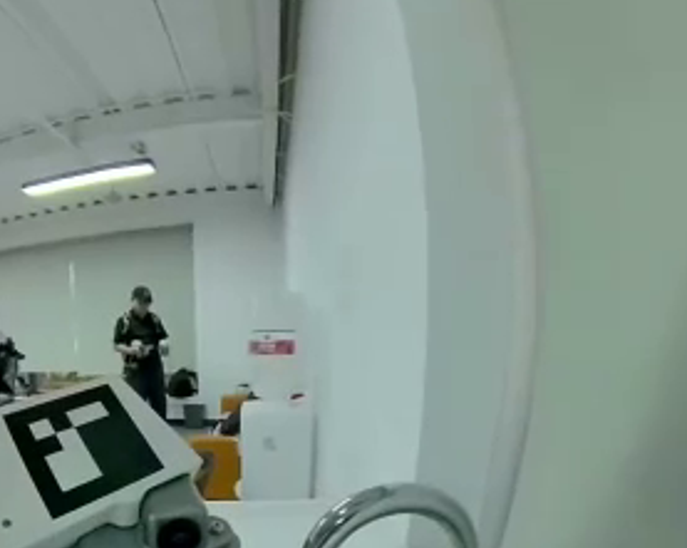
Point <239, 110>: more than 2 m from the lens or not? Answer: Yes
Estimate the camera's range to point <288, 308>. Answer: Approx. 1.51 m
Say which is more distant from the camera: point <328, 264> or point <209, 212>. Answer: Point <209, 212>
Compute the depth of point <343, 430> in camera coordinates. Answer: Approx. 0.98 m
